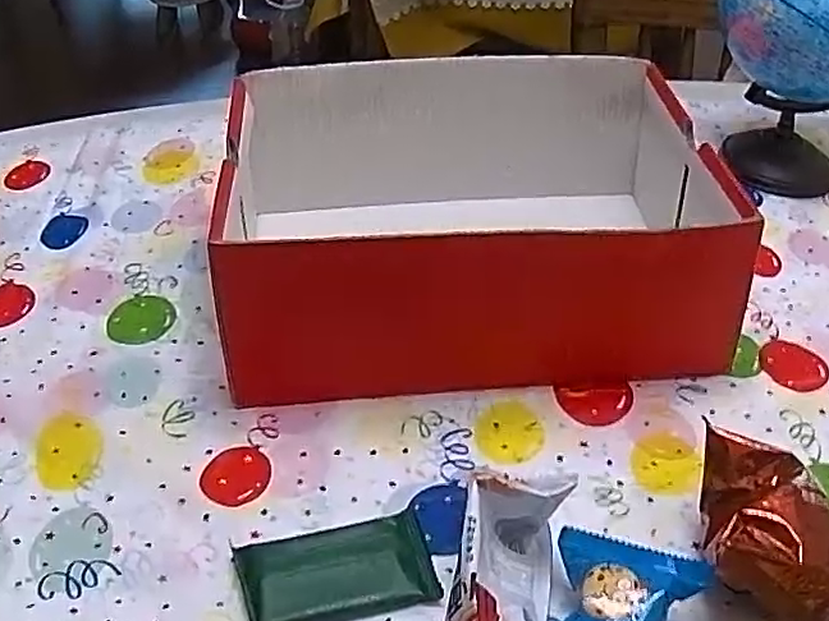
Relative to the dark green bar at column 331, row 575, the empty red box at column 485, row 291 is, in the camera's directions, 0.068 meters right, 0.133 meters up and 0.045 meters forward.
The horizontal direction the dark green bar must move in the image to reach the blue globe is right.
Along the image's vertical axis, the brown foil bag at column 774, row 518 is displaced from the blue globe in this direction: down.
If the robot picked up the blue cookie pack, it would carry it to the dark green bar by moving it to the left in the frame.
With the brown foil bag at column 774, row 518 as the reference, the empty red box at column 485, row 291 lies to the left in the picture.
the on-screen vertical direction for getting the blue cookie pack to the empty red box at column 485, row 291 is up
toward the blue globe, the camera-relative depth direction for the brown foil bag at column 774, row 518: farther
